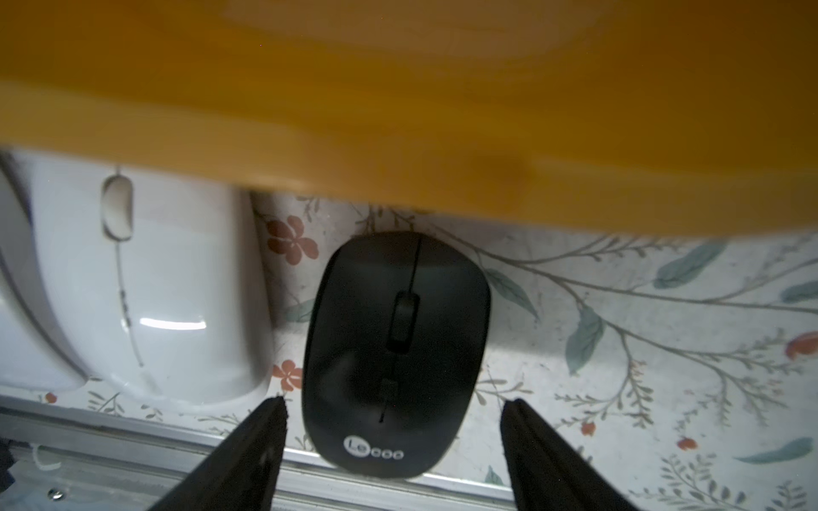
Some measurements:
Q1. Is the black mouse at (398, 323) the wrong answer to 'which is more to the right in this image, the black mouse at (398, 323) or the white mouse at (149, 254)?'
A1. no

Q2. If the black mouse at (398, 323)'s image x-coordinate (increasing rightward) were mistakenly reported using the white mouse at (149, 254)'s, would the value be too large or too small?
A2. too small

